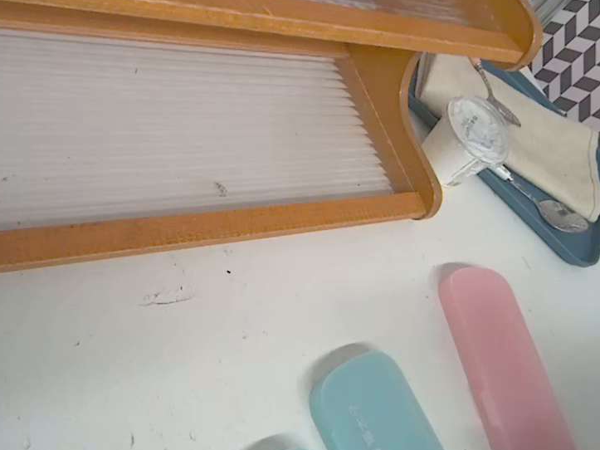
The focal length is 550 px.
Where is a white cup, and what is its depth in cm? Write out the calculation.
Position in the image: (467, 144)
Edges: (448, 105), (480, 170)
Apparent size = sqrt((480 - 448)**2 + (170 - 105)**2) = 72 px
Real size ~ 6.4 cm
Distance = focal length * real size / apparent size = 550 * 6.4 / 72 = 48.9 cm
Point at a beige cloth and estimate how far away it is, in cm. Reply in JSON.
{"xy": [550, 144], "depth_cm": 65.2}
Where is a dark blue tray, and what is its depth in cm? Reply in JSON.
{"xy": [578, 247], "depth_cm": 59.7}
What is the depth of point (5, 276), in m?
0.315
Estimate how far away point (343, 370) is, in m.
0.377
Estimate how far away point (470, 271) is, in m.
0.496
